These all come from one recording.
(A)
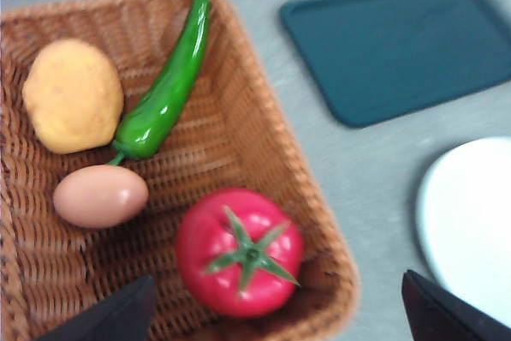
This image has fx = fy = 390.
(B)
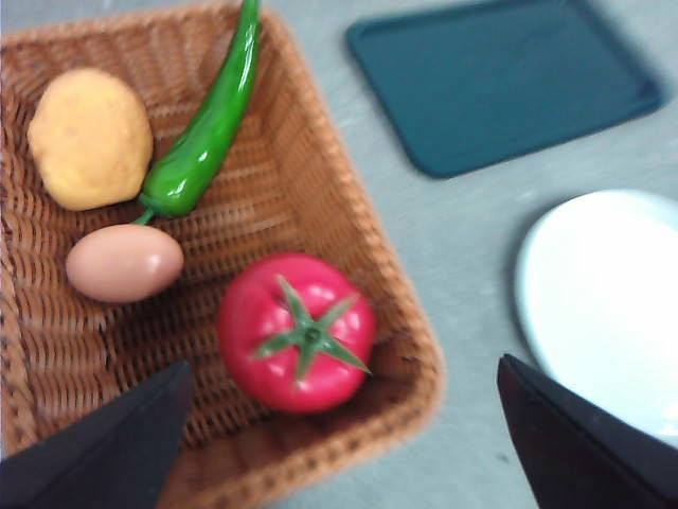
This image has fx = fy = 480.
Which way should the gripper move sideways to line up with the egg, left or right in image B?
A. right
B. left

B

